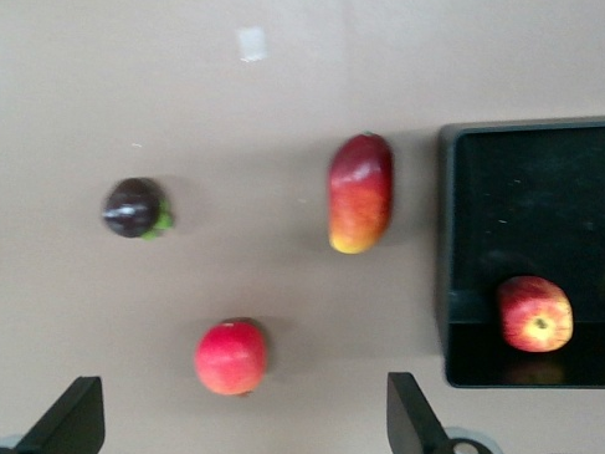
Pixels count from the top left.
The left/right displacement of the apple at [536, 309] relative to the tool tip is 0.257 metres right.
The forward offset of the apple at [536, 309] from the gripper's fingertips along the gripper's axis is 0.290 metres.
